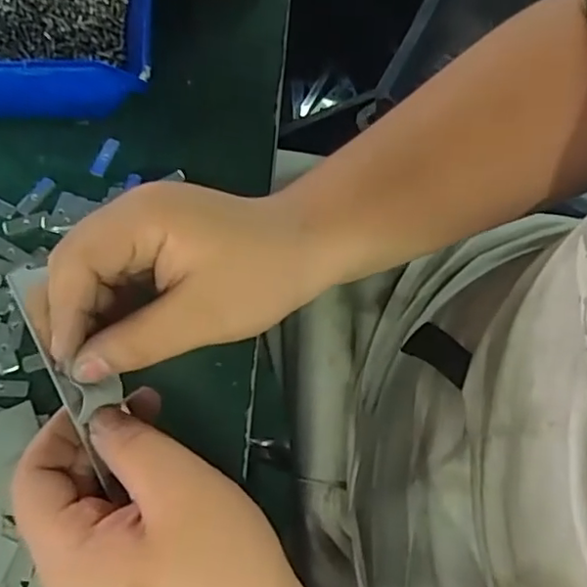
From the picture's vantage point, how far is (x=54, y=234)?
0.32 metres

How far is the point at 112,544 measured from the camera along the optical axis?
208 mm

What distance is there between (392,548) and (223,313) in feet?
0.56

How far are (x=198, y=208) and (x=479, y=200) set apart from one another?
0.516ft

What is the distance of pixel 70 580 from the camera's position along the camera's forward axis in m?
0.21

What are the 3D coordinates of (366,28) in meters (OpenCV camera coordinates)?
(0.188, -0.688, 1.550)

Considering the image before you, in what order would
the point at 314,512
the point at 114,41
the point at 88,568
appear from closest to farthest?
the point at 88,568 < the point at 114,41 < the point at 314,512

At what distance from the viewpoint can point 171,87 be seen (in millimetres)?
357

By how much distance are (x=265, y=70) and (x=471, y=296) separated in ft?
0.65

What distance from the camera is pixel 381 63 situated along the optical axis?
163.3 cm

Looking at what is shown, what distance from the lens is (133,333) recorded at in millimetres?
238

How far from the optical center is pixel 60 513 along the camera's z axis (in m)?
0.21

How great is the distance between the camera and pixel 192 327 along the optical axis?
0.813 feet

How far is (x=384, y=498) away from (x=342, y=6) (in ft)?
4.62

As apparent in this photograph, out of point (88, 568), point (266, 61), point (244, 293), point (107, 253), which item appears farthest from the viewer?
point (266, 61)

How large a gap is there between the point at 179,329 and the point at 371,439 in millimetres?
199

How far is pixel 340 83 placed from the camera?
1309mm

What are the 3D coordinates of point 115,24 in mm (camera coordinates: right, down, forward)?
(-105, -159, 345)

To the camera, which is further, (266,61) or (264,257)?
(266,61)

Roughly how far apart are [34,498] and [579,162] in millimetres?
302

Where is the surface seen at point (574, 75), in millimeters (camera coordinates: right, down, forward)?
(141, -109, 305)

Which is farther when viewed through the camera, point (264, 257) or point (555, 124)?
point (555, 124)

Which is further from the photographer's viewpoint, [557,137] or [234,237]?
[557,137]
